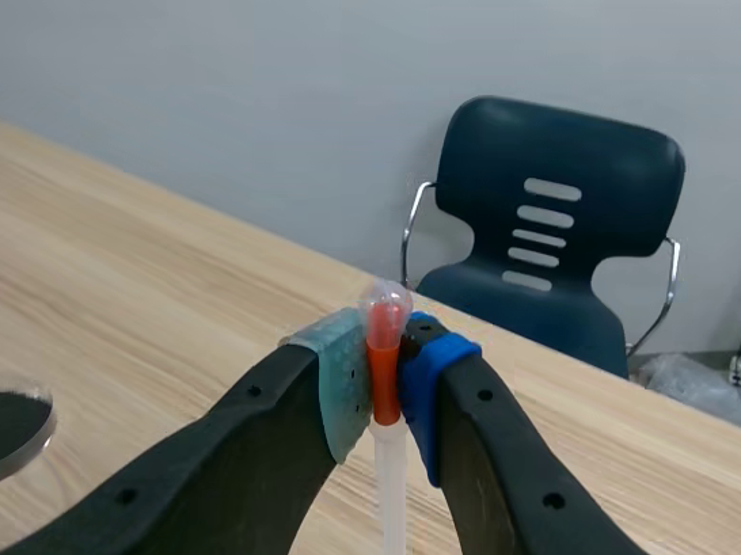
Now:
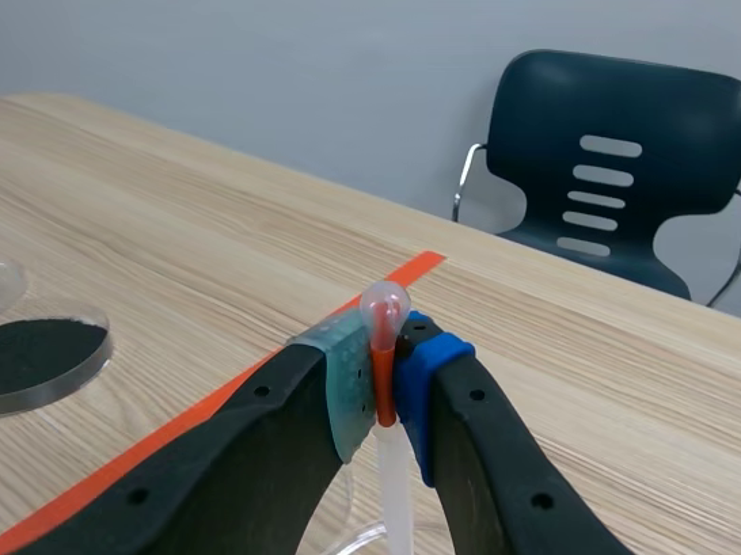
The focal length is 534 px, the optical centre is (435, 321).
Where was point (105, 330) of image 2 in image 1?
[49, 404]
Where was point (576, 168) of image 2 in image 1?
[520, 209]
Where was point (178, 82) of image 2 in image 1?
[129, 109]
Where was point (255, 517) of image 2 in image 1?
on the gripper
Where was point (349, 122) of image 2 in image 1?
[302, 155]
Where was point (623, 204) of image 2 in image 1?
[564, 243]
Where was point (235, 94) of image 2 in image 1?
[187, 123]
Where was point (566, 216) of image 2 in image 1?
[511, 252]
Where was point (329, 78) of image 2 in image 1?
[282, 112]
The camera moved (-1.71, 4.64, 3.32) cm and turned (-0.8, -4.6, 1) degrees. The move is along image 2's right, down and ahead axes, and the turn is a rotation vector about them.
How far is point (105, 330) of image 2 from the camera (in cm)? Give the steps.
In image 1: (49, 404)
Lens distortion: small
With the camera's turn undone = (49, 404) rotated by (0.8, 4.6, -1) degrees = (113, 398)
Shift in y = 398 - 330 = 68 px
Pixels from centre = 398 - 321 = 77 px
Depth = (focal length * move down - pixels from centre * move ahead) / shift = (534 * 4.64 - 77 * 3.32) / 68 = (2477.76 - 255.64) / 68 = 2222.12 / 68 = 32.7 cm
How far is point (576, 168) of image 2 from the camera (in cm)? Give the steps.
In image 1: (520, 209)
Lens distortion: small
With the camera's turn undone = (520, 209) rotated by (0.8, 4.6, -1) degrees = (563, 197)
Shift in y = 197 - 168 = 29 px
Pixels from centre = 197 - 321 = -124 px
Depth = (focal length * move down - pixels from centre * move ahead) / shift = (534 * 4.64 - (-124) * 3.32) / 29 = (2477.76 - (-411.68)) / 29 = 2889.44 / 29 = 99.6 cm
